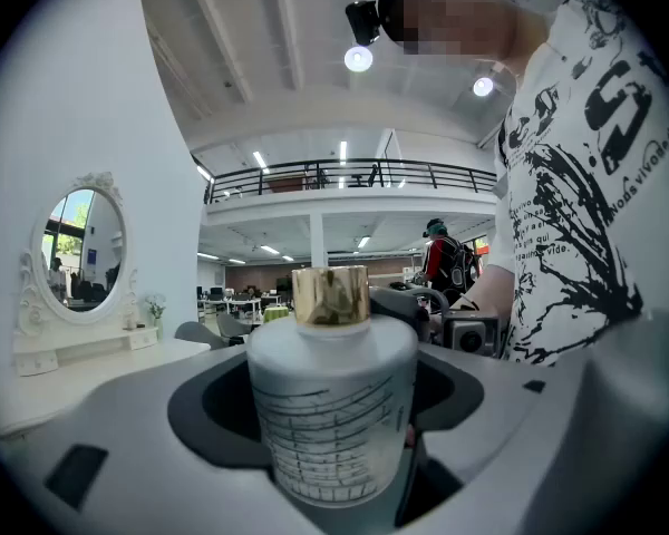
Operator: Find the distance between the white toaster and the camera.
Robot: I can't see the white toaster here.
Operator: Give a pixel on a bottle, and its distance along the optical axis in m.
Robot: 332,411, 0.06 meters
Operator: How far are point 477,163 and point 321,222 from each other?
Robot: ~4.74 meters
Operator: what is distance of point 283,109 to the camera
Robot: The depth is 2.90 meters.
